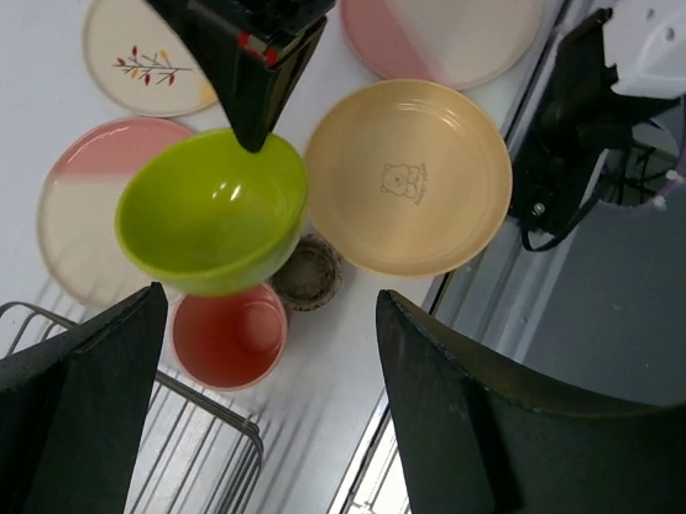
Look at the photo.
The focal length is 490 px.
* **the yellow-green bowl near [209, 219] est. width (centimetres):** 10.9
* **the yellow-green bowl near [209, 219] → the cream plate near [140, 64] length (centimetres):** 30.7
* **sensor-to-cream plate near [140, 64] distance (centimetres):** 53.8
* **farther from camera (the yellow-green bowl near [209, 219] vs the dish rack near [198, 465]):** dish rack
